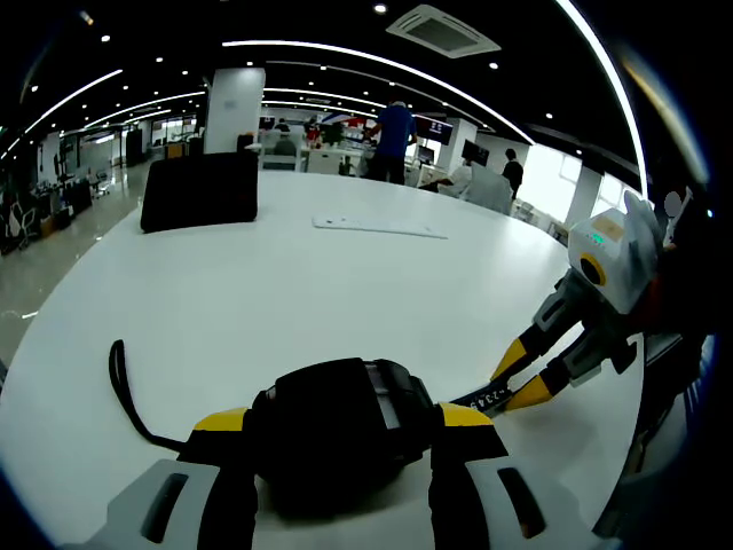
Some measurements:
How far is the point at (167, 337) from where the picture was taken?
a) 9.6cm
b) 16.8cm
b
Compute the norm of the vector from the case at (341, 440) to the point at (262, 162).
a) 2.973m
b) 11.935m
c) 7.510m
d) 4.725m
a
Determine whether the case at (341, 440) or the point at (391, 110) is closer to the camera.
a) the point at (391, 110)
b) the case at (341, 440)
b
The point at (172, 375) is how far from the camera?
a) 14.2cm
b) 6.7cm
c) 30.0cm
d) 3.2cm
a
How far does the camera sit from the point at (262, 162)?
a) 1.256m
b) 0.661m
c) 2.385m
c
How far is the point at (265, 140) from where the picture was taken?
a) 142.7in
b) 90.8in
b
